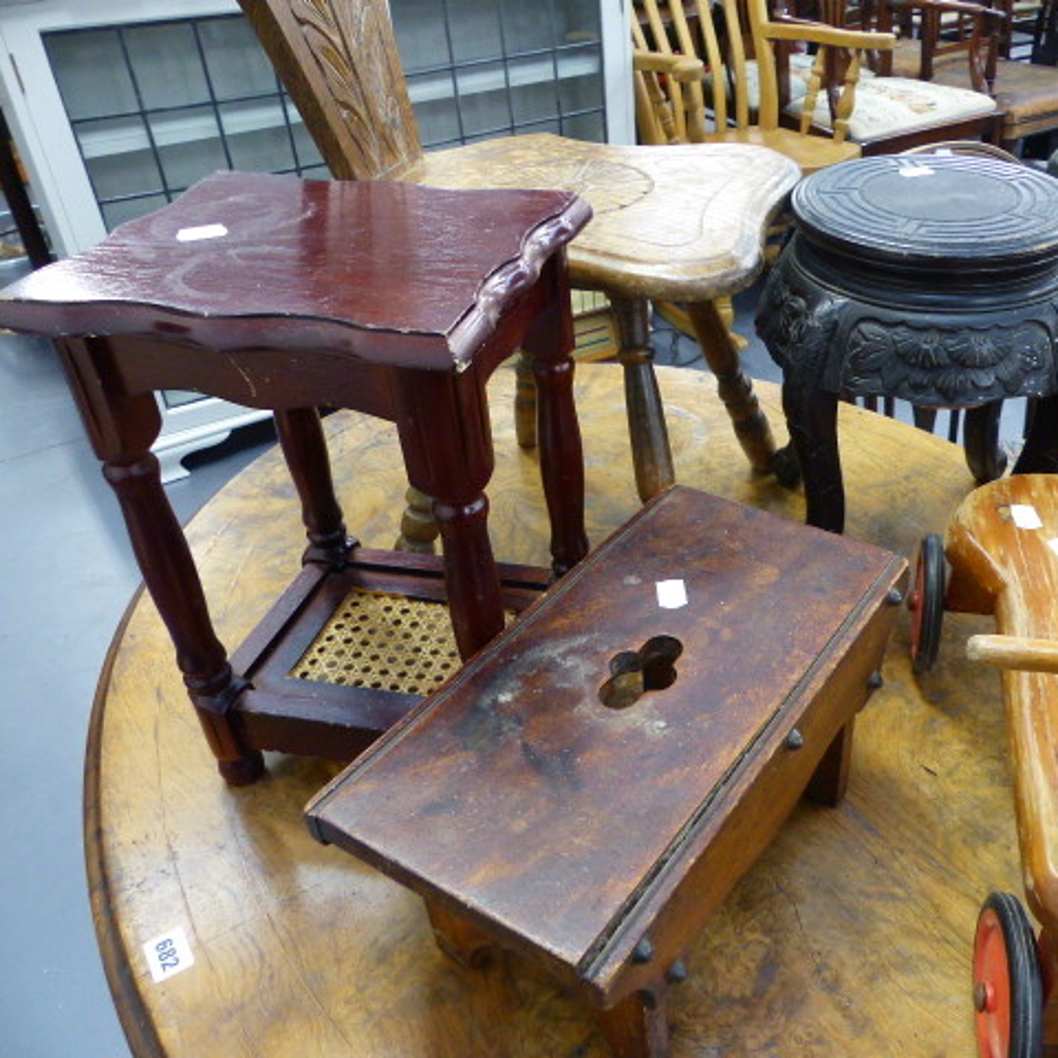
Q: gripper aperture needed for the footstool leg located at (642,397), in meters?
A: I'd say 0.035 m.
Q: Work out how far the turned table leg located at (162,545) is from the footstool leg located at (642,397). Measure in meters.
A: Roughly 0.534 m in a straight line.
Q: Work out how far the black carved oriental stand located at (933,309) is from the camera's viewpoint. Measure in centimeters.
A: Its depth is about 131.3 cm.
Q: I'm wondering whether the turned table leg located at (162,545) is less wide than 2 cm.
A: Nope
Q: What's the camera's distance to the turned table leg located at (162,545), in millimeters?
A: 1171 mm, roughly.
